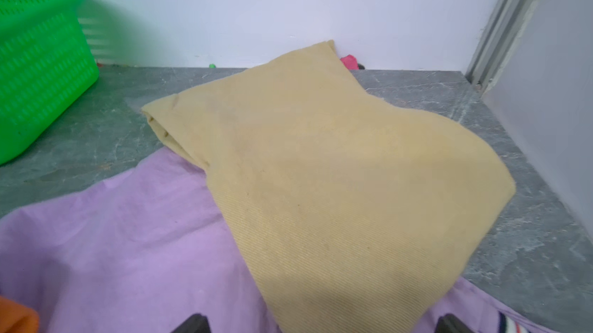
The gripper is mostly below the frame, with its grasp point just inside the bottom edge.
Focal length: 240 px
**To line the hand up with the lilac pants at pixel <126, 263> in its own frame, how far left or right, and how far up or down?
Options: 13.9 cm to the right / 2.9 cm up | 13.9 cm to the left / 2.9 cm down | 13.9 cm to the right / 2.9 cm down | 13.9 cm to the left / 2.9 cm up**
13.9 cm to the left / 2.9 cm down

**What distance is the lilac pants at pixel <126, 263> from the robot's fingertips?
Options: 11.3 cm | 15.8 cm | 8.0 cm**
15.8 cm

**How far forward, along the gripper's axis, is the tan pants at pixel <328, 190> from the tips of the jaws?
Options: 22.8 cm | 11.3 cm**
11.3 cm

